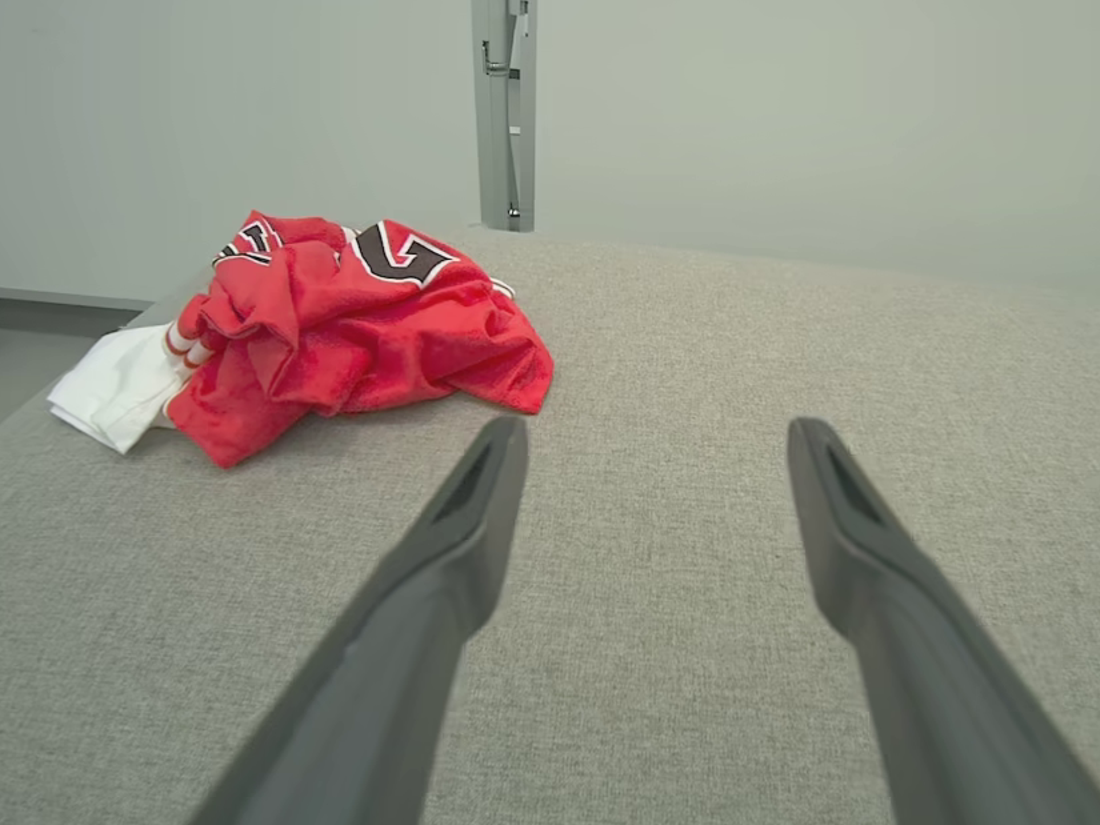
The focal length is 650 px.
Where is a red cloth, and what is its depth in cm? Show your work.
Position in the image: (342, 325)
Opposite edges: (192, 347), (510, 291)
Span in pixels = √((510 - 192)² + (347 - 291)²) = 323 px
Physical span ≈ 14.7 cm
Depth = focal length · physical span / span in pixels = 650 · 14.7 / 323 = 29.6 cm
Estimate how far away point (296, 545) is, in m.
0.24
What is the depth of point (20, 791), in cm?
18.5
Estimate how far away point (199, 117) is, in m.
0.72
